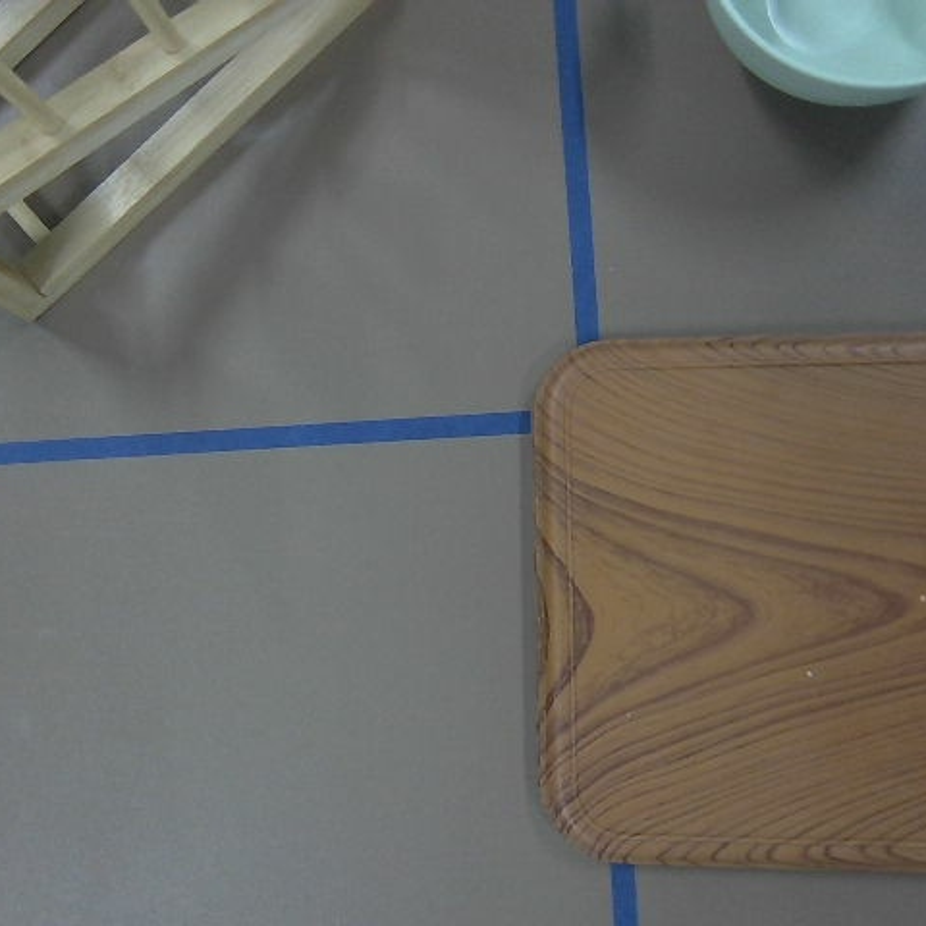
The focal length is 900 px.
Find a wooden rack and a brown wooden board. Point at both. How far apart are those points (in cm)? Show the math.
Wooden rack: pixel (45, 137), depth ≈ 33.2 cm
Brown wooden board: pixel (795, 616), depth ≈ 36.1 cm
Offset in the image plane ≈ 34.2 cm
Depth offset = 36.1 − 33.2 = 2.9 cm
Straight-line distance = √(offset in the image plane² + depth offset²) = √(34.2² + 2.9²) = 34.3 cm
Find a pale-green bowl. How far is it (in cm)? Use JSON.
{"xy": [851, 37], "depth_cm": 38.2}
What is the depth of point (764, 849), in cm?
35.4
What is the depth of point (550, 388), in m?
0.380
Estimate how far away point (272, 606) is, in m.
0.392
